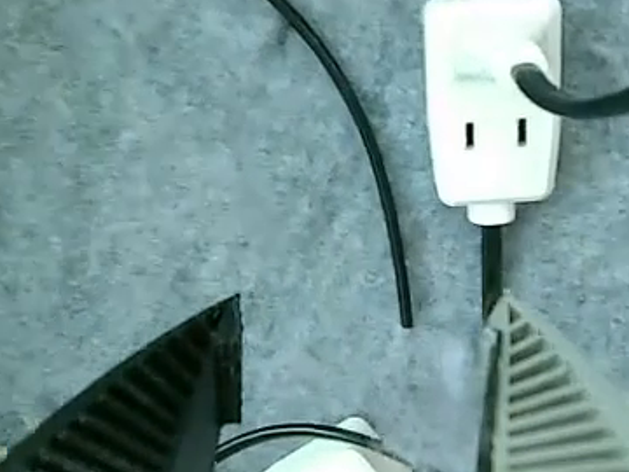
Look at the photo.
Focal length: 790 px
Give an estimate of the distance between the white outlet socket at pixel (491, 124) and the spot at (610, 130). 3.8 cm
Along the viewing direction, how far away is the white outlet socket at pixel (491, 124)? 18.0 cm
Quick one: depth of the spot at (107, 56)? 20.6 cm
how far is the spot at (601, 205) from the spot at (147, 142) in real life 12.1 cm
So which is further, the spot at (577, 434) or the spot at (147, 142)? The spot at (147, 142)
Estimate depth: the spot at (601, 205). 20.6 cm
